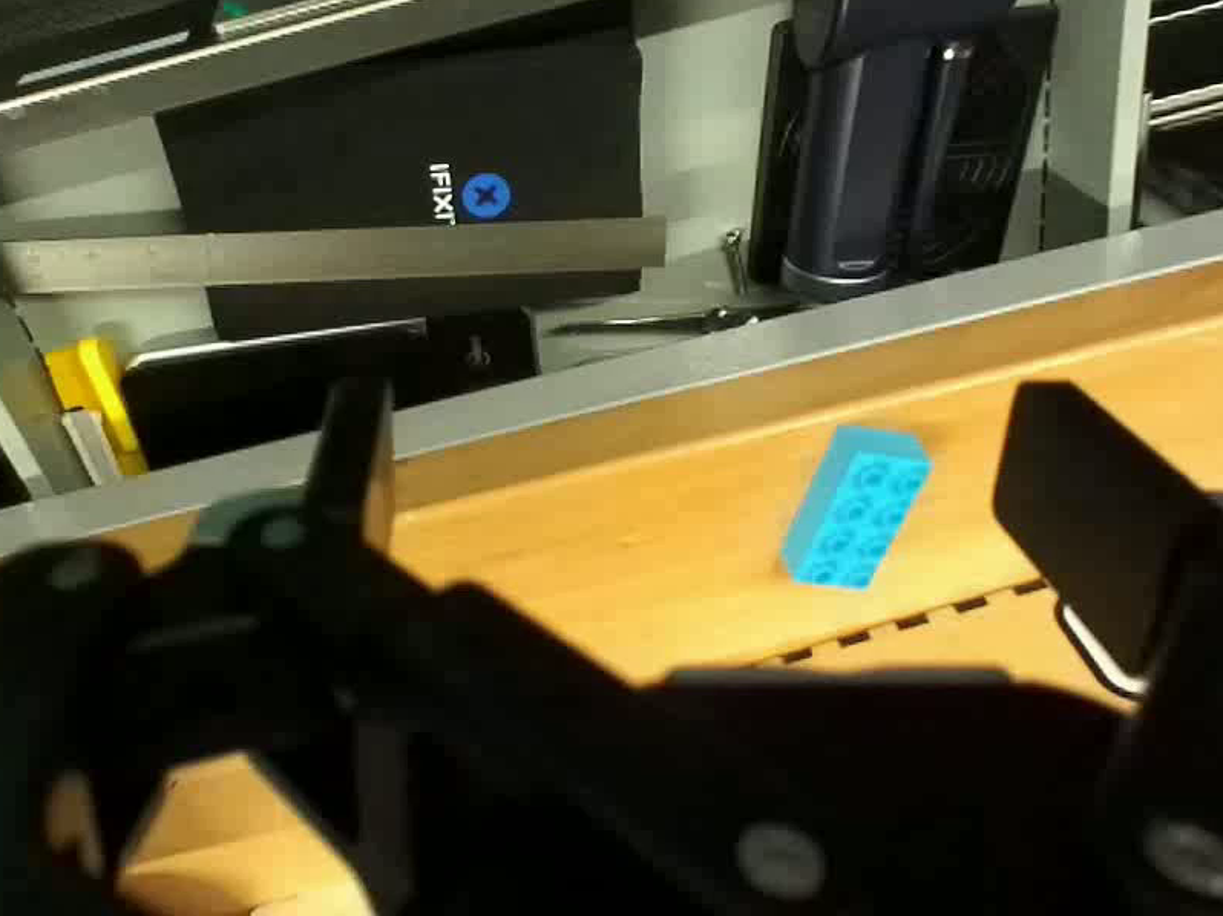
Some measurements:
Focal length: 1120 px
Does a rightward nudge carry the drawer at <97, 112> away from the centre or toward the centre of the image?
[A] away from the centre [B] toward the centre
[B] toward the centre
Starting from the centre of the picture, which direction leads toward the drawer at <97, 112>, left or right?
[A] right [B] left
[B] left
